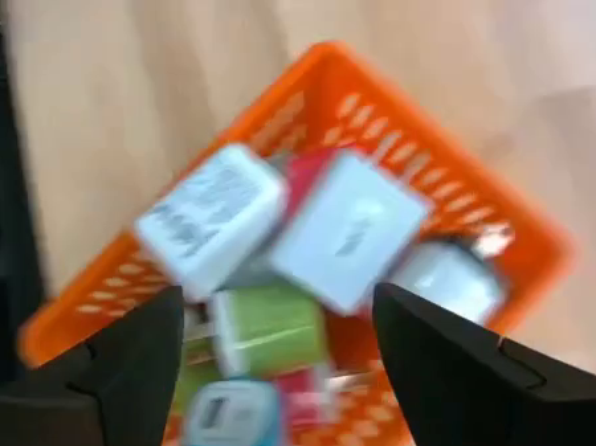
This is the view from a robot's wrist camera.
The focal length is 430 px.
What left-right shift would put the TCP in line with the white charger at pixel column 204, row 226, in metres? left: 0.025 m
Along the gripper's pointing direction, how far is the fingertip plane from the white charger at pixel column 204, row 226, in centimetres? approx. 3.7 cm
